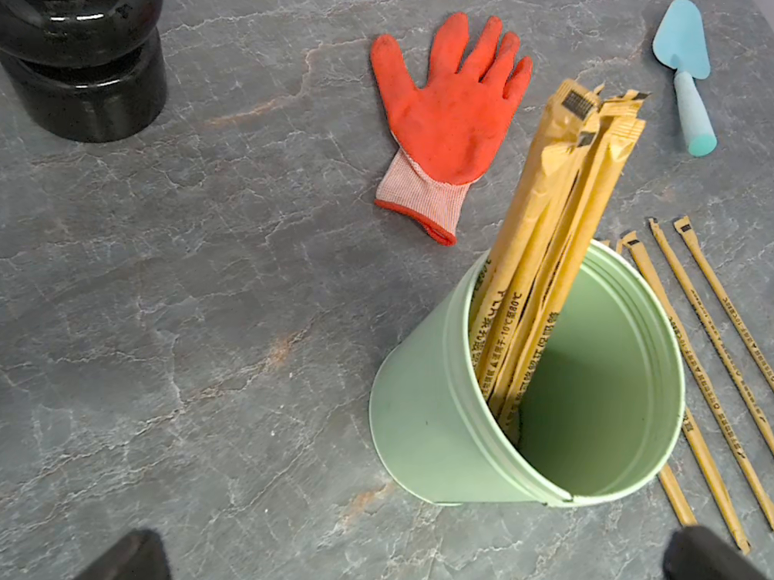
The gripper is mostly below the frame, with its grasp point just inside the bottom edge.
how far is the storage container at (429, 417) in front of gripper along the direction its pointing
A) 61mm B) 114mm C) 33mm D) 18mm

B

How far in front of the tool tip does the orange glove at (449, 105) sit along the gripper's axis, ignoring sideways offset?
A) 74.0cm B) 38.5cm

B

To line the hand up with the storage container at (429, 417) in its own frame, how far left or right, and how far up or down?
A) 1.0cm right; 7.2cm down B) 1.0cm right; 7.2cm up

A

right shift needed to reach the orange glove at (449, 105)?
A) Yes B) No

A

